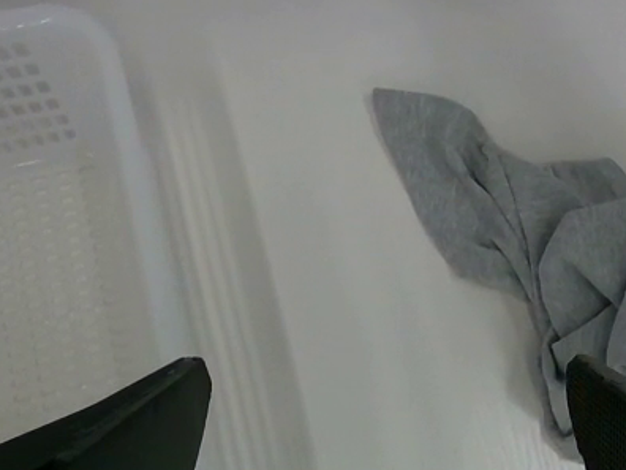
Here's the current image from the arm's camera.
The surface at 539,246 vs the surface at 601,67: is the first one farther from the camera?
No.
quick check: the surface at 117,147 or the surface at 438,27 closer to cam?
The surface at 117,147.
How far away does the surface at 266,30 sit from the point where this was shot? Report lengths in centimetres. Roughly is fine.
49 cm.
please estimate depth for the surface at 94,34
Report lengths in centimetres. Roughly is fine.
36 cm.
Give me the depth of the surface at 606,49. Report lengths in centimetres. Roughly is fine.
48 cm.
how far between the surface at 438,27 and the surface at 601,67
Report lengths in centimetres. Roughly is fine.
13 cm.
